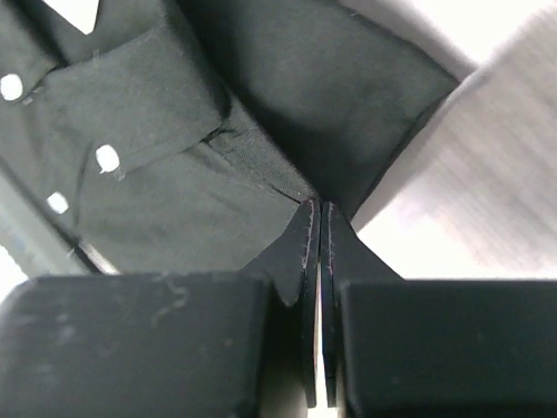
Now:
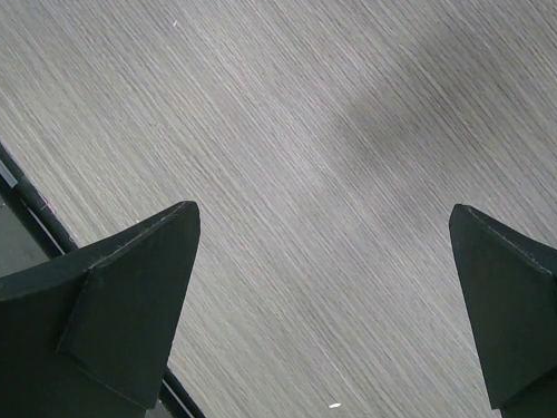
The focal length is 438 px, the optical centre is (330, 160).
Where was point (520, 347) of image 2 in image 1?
on the gripper
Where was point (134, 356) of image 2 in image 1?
on the gripper
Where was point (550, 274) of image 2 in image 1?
on the gripper
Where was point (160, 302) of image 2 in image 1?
on the gripper
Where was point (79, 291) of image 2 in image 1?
on the gripper
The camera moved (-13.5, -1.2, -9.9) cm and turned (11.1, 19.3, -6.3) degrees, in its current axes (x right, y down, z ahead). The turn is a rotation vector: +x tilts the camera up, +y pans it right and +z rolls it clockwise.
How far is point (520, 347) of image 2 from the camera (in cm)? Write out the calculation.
In image 1: it moves with the camera, so can't triangulate
Depth by eye ≈ 9.6 cm
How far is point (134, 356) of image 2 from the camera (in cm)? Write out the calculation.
In image 1: it moves with the camera, so can't triangulate
Depth by eye ≈ 10.2 cm
